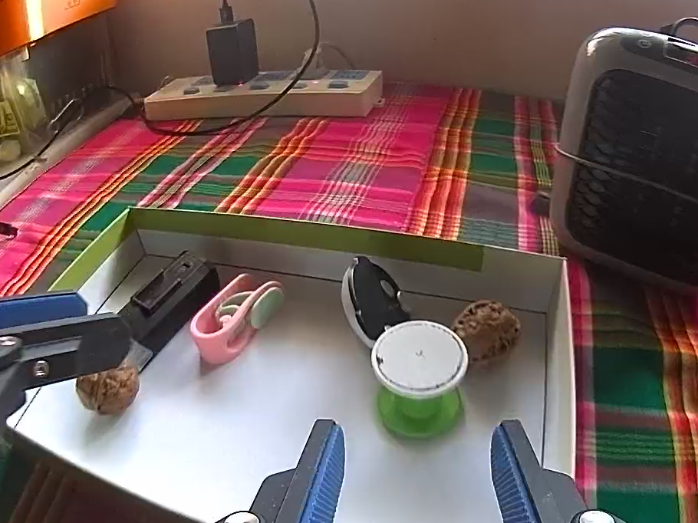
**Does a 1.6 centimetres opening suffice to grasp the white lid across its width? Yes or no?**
No

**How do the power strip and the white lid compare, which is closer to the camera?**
The white lid

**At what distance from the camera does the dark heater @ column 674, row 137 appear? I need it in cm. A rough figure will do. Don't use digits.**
Nineteen centimetres

